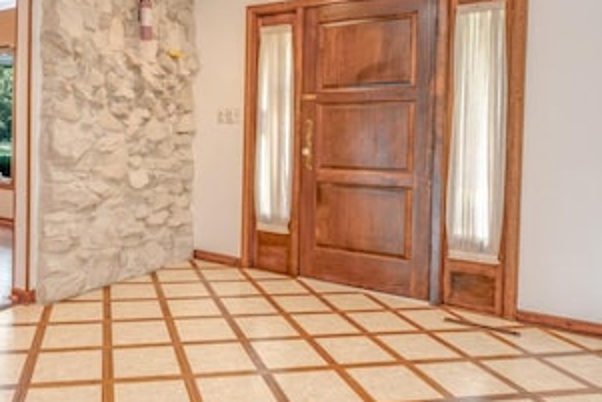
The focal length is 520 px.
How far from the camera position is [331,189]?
396cm

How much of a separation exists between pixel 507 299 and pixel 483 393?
3.84 ft

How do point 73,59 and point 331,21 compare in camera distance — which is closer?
point 73,59

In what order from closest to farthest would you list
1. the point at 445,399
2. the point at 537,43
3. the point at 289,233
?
the point at 445,399
the point at 537,43
the point at 289,233

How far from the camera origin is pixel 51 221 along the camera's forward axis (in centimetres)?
298

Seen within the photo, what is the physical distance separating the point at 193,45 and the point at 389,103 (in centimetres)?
166

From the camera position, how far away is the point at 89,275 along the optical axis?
10.9ft

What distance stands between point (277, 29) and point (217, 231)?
5.54 ft

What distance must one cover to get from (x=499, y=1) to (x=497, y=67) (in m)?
0.40

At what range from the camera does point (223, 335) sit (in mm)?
2852

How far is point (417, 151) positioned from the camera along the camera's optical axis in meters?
3.67

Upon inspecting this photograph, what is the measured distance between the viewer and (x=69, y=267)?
3.15 meters

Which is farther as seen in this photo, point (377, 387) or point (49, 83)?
point (49, 83)

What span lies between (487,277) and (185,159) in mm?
2285

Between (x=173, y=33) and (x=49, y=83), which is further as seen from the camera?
(x=173, y=33)

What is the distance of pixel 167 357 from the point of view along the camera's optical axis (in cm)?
250

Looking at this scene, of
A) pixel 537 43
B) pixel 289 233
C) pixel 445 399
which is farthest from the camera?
pixel 289 233

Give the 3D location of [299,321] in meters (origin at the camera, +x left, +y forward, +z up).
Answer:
(0.05, 3.18, -0.68)

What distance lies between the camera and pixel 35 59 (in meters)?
2.88

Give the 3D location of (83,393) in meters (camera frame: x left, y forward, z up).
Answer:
(0.90, 2.07, -0.78)

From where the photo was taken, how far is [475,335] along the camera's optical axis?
3230mm

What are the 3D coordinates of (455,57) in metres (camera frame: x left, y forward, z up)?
(-0.92, 3.53, 0.93)

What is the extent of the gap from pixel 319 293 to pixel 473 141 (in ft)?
4.58
